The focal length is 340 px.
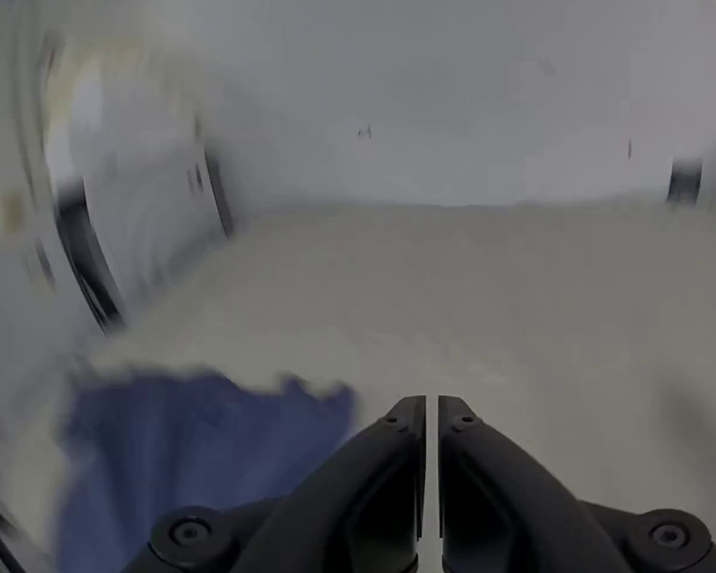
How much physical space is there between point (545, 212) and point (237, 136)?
117.8 centimetres

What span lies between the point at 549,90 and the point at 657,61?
1.548ft

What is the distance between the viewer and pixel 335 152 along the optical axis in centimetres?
114.7

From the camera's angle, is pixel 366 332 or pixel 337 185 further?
pixel 337 185

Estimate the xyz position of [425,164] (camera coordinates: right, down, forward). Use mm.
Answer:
(224, -425, 1096)

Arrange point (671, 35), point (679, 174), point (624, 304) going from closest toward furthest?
point (624, 304), point (671, 35), point (679, 174)

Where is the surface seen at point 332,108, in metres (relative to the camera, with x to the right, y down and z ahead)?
(-0.112, -0.612, 1.065)

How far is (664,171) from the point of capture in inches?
33.32

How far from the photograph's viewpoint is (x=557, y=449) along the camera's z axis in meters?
0.33

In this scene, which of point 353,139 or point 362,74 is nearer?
point 362,74

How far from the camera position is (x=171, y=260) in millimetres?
979

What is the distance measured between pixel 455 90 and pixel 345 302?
79.9 centimetres

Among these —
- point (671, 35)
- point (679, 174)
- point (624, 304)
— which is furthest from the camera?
point (679, 174)

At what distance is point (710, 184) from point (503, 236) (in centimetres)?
107.5

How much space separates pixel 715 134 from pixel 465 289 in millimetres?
1314

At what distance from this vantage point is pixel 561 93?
0.84 meters

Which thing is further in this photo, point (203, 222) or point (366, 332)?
point (203, 222)

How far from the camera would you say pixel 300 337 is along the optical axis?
22.87 inches

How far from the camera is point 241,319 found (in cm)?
64.1

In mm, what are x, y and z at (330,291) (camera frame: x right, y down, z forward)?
(-57, 11, 693)

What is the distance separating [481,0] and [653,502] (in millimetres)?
1290

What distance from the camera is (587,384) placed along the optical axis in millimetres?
393

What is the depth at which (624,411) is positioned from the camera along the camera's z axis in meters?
0.34
